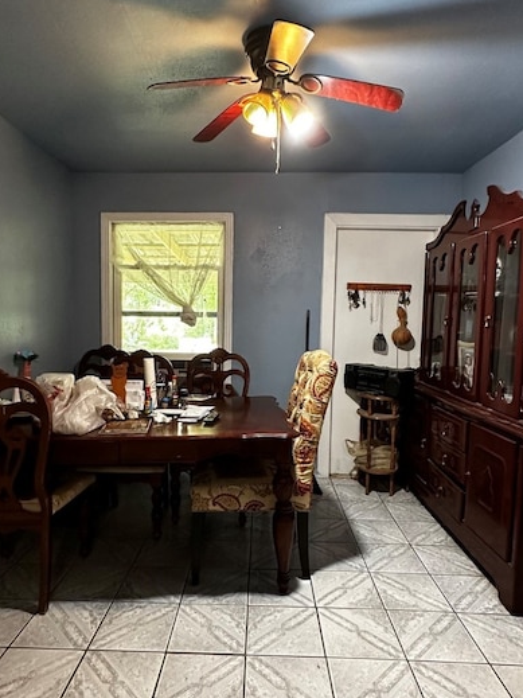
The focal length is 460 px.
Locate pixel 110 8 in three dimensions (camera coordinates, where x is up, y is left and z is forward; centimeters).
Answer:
(121, 54, 162)

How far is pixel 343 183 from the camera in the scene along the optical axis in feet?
11.7

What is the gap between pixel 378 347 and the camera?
3.67 metres

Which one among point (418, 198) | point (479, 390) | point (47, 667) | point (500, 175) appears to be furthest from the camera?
point (418, 198)

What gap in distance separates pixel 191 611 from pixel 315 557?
0.76m

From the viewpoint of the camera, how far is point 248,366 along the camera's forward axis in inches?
136

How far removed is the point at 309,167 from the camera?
3.44 meters

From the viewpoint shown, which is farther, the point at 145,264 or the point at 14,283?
the point at 145,264

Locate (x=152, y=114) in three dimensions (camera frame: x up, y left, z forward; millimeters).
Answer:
(1288, 600, 2510)

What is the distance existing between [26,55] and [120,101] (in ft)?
1.64

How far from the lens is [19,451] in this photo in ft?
6.14

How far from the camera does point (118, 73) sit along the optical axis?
2069 millimetres

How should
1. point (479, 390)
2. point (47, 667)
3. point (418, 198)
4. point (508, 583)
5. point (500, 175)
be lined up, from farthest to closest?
point (418, 198) > point (500, 175) > point (479, 390) > point (508, 583) > point (47, 667)

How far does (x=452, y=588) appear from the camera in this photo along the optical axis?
2.22 m

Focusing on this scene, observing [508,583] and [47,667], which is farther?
[508,583]

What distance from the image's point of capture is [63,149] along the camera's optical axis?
3.11 m

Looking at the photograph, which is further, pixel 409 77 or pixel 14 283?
pixel 14 283

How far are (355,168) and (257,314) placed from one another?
1316 millimetres

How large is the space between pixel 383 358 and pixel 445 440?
1.07 metres

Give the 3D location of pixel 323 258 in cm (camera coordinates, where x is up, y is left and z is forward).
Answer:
(71, -48, 360)

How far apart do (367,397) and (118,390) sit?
1800 mm

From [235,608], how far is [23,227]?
250 centimetres

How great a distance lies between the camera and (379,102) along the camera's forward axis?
1746 millimetres
